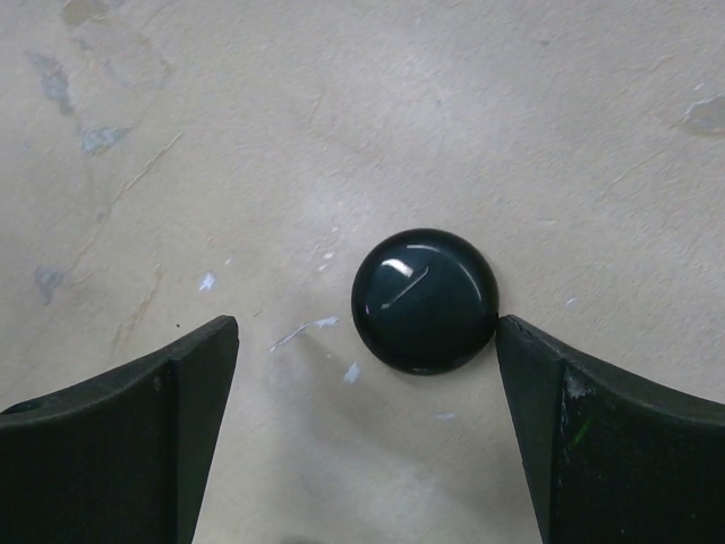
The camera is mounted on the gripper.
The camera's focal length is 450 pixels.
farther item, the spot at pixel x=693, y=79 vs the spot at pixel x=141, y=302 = spot at pixel x=141, y=302
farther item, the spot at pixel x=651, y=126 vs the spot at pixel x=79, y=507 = spot at pixel x=651, y=126
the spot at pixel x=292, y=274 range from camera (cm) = 17.5
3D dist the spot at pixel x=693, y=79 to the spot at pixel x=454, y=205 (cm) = 8.6
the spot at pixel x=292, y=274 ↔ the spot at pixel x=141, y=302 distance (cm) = 7.2
